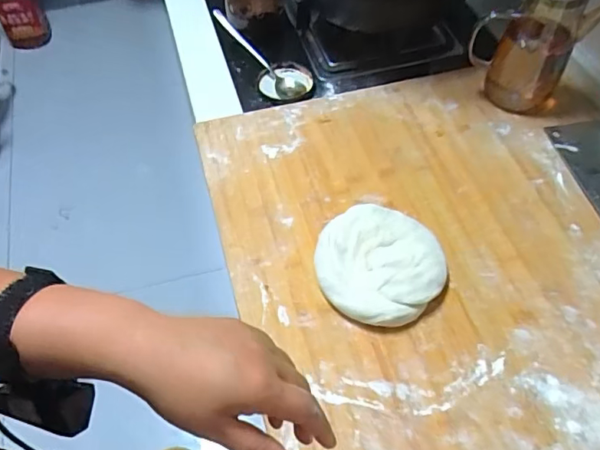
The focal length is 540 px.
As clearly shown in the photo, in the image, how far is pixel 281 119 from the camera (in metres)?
0.753

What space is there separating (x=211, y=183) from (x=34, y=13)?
160.1 centimetres

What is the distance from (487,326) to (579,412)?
0.108 metres

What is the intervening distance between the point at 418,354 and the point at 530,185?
0.264 metres

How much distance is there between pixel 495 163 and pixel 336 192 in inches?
7.93

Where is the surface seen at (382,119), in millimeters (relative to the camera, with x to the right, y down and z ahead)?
(110, -145, 739)

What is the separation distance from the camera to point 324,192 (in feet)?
2.226

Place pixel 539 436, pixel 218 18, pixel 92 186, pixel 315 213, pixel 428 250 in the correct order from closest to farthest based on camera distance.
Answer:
pixel 539 436 → pixel 428 250 → pixel 315 213 → pixel 218 18 → pixel 92 186

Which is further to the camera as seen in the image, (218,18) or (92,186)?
(92,186)

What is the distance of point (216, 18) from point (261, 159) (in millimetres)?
280

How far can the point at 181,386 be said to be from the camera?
1.023 feet

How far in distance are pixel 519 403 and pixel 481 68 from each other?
45.3 centimetres

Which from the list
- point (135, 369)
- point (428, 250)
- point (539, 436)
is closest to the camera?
point (135, 369)

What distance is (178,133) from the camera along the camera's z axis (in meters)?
2.326

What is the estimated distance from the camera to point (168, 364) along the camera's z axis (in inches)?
12.39

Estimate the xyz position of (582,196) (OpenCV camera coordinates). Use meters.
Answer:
(0.334, -0.035, 0.672)

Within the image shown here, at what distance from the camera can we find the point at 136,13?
2.009m

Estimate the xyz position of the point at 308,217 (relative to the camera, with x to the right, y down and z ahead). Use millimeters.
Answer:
(8, -10, 660)

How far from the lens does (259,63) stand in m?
0.803

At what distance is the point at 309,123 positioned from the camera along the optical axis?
29.28 inches

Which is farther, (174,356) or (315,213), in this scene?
(315,213)

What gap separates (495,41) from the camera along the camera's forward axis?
73.3 centimetres
